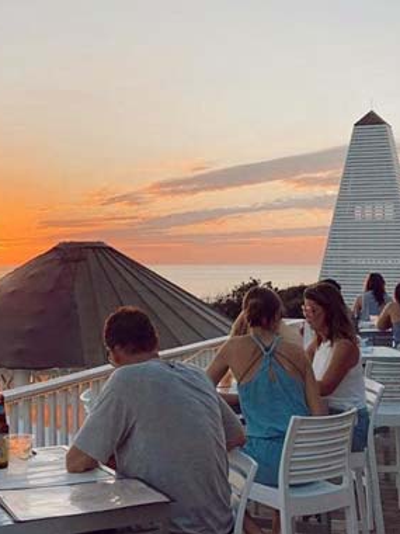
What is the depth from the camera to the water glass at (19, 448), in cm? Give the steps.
Opposite edges: (20, 434), (20, 460)
True span parallel to the image plane ≈ 10.5 cm
Apparent span = 460 - 434 = 26 px
Focal length ≈ 740 px
Depth = focal length * true span / apparent span = 740 * 10.5 / 26 = 298.8 cm
